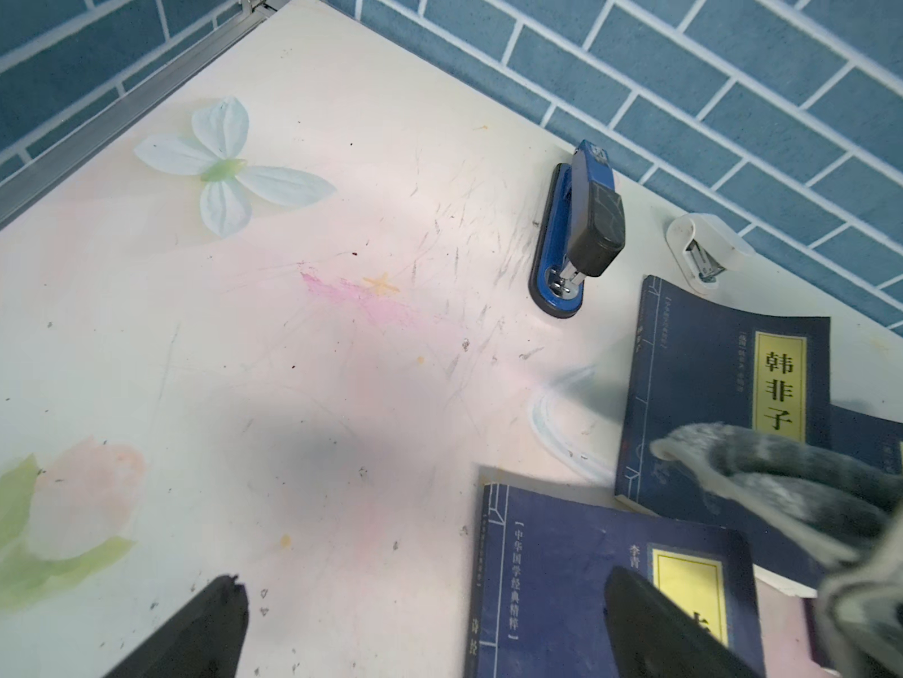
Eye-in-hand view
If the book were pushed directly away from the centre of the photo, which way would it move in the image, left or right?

Right.

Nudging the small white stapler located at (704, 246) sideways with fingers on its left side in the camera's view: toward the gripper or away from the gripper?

Away from the gripper.

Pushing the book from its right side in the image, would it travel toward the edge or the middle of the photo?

The middle.

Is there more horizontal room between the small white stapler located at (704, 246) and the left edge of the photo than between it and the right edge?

Yes.

